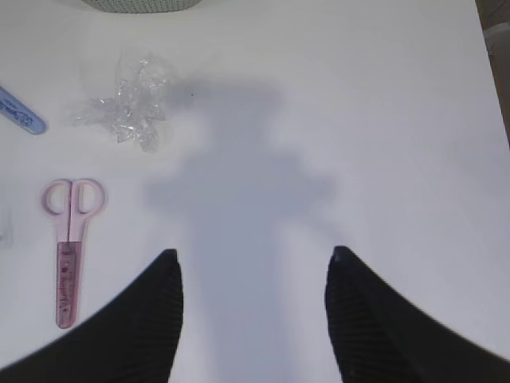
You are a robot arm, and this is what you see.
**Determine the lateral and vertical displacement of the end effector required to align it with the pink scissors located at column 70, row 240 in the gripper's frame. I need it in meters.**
0.151 m left; 0.114 m down

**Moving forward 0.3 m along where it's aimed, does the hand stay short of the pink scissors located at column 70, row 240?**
no

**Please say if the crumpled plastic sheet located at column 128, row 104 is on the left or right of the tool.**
left

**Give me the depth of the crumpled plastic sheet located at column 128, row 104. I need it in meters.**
0.369 m

